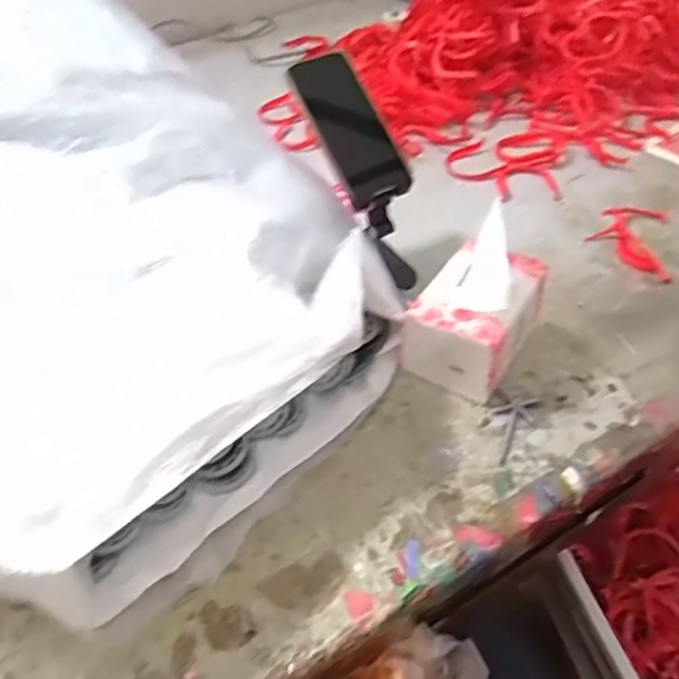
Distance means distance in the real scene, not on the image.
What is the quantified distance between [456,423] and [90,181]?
404 mm

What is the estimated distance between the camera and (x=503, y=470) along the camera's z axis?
1.818ft

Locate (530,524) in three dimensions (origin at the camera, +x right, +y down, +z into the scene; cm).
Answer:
(15.7, 15.2, 52.4)

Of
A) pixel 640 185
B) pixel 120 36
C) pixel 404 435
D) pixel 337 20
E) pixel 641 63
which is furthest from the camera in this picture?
pixel 337 20

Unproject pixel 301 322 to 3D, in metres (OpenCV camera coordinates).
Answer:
(-0.031, -0.014, 0.520)

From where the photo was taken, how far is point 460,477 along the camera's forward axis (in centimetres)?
55.0

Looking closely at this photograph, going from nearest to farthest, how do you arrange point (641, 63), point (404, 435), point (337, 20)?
1. point (404, 435)
2. point (641, 63)
3. point (337, 20)

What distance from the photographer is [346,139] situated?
0.647 meters

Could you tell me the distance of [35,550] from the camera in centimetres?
39.7

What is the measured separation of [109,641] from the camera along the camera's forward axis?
460mm

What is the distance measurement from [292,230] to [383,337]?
0.487 feet

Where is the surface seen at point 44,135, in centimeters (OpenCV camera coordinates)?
(-27.4, -18.9, 59.0)

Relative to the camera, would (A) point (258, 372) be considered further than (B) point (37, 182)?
No

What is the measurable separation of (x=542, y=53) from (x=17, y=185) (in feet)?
2.695

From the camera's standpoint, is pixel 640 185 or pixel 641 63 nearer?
pixel 640 185

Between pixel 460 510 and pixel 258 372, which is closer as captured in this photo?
pixel 258 372

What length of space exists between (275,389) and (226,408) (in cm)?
3.9

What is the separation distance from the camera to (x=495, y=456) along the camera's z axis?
56.2cm

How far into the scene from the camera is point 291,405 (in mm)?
595

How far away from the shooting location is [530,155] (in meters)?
0.916

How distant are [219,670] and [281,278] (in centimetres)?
30.0

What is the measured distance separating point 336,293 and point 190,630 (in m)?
0.292

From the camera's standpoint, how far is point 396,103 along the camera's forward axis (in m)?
0.968
